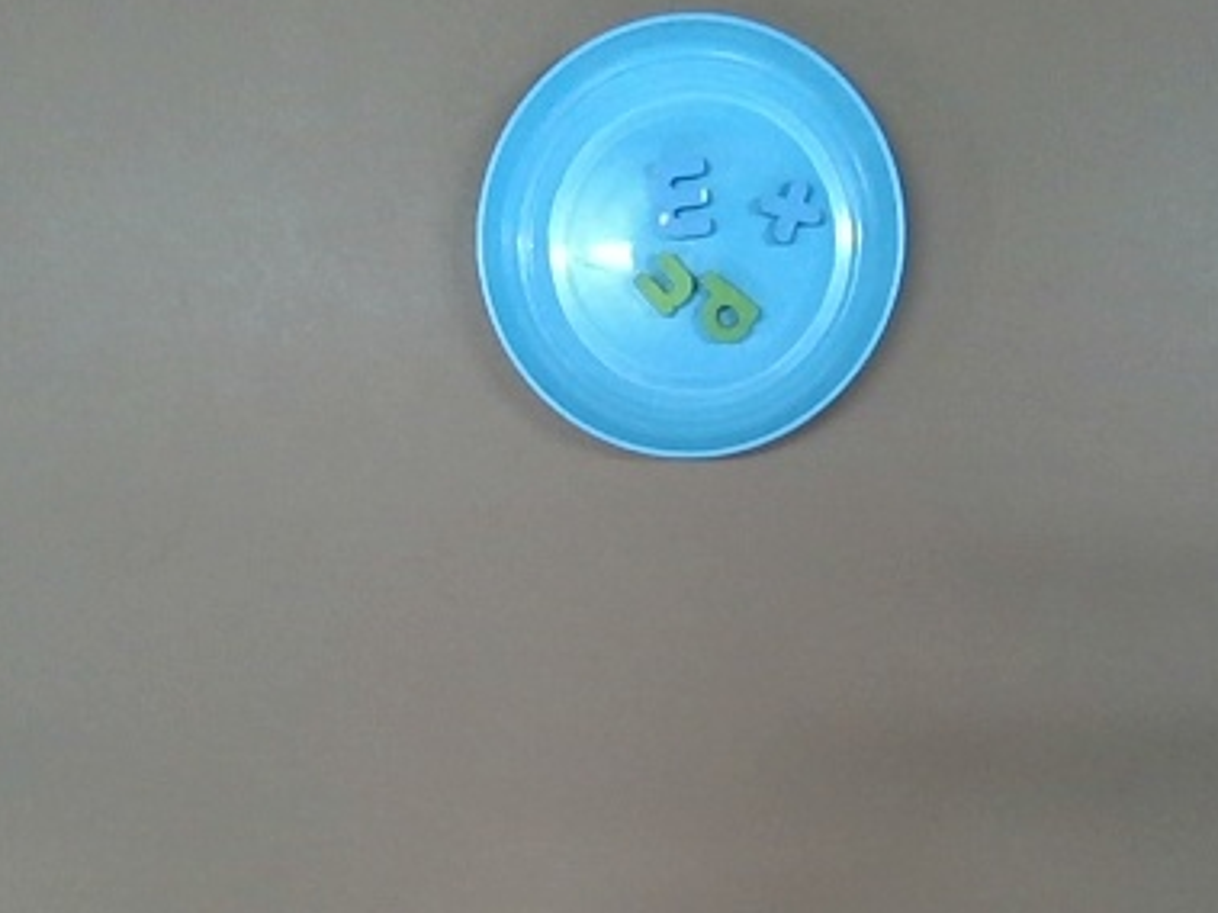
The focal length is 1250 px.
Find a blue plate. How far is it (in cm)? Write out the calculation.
Position in the image: (689, 204)
Endpoints: (692, 14), (692, 454)
Size in pixels = 454 - 14 = 440 px
Real size ≈ 19.9 cm
Distance from the camera = focal length × real size / size in pixels = 1250 × 19.9 / 440 = 56.5 cm
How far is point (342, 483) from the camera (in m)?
0.636
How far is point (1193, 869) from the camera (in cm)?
65.1
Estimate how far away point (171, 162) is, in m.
0.608
